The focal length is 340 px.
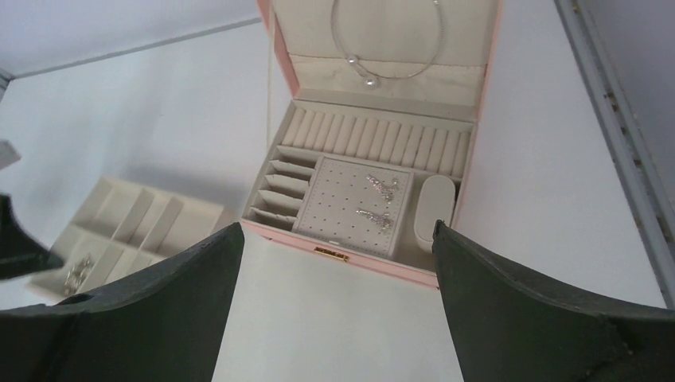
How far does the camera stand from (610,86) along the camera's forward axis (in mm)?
434

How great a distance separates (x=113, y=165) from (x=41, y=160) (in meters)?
0.184

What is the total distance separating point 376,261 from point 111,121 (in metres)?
0.585

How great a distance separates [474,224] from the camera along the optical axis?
0.399 metres

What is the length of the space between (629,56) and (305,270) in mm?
485

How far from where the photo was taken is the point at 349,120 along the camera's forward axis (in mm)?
413

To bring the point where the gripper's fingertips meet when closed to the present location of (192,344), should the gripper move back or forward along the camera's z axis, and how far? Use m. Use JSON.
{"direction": "back", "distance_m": 0.051}

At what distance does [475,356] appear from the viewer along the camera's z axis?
0.102 m

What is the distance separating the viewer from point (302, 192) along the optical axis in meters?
0.392

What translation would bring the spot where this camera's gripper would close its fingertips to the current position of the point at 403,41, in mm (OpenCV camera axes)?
(63, -164, 187)

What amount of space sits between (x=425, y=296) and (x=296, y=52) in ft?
1.035

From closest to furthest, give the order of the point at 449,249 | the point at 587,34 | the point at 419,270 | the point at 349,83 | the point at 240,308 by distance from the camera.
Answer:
1. the point at 449,249
2. the point at 419,270
3. the point at 349,83
4. the point at 240,308
5. the point at 587,34

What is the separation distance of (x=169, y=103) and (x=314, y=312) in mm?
456

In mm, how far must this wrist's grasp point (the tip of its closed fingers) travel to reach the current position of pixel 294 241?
239

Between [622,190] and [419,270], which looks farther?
[622,190]

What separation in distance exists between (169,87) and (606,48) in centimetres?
69.5

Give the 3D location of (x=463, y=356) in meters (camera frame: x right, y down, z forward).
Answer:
(0.041, 0.054, 0.112)

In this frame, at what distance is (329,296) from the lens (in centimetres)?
41.1

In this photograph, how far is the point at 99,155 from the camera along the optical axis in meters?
0.608

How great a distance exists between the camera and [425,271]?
0.317m

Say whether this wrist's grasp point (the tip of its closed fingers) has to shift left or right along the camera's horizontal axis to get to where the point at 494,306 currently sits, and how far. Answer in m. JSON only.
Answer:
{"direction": "right", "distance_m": 0.043}

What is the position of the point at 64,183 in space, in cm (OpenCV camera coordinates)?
(-49.3, -1.4, 60.5)

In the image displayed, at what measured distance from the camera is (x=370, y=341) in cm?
38.0

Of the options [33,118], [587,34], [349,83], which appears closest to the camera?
[349,83]

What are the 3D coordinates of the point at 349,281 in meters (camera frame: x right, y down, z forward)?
(0.011, 0.108, 0.411)

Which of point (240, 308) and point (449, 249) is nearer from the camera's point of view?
point (449, 249)
